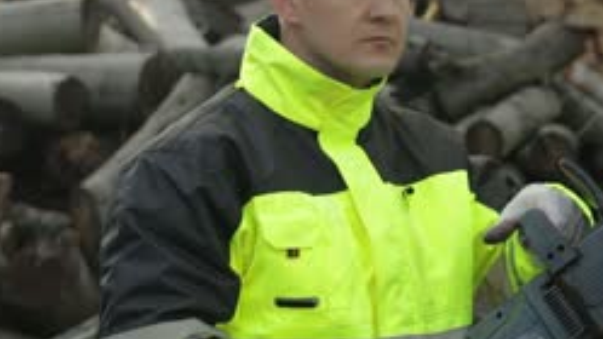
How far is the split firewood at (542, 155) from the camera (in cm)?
595.7
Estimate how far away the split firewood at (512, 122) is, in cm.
595.3
